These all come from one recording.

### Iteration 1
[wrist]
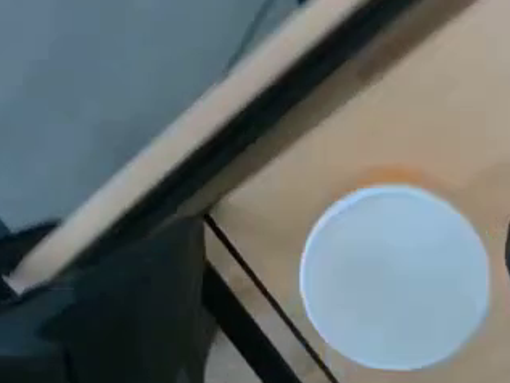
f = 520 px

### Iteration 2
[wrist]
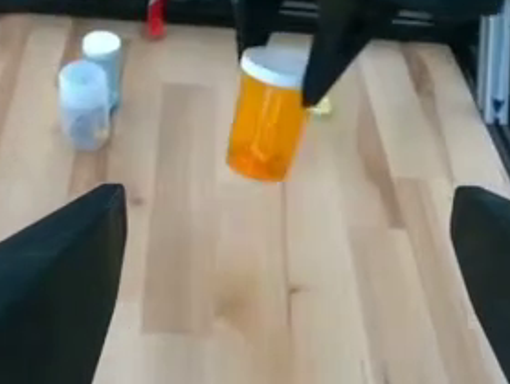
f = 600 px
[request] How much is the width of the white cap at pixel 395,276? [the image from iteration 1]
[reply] 4.7 centimeters
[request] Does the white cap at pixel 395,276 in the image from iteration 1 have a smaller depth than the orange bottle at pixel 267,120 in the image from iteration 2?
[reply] Yes
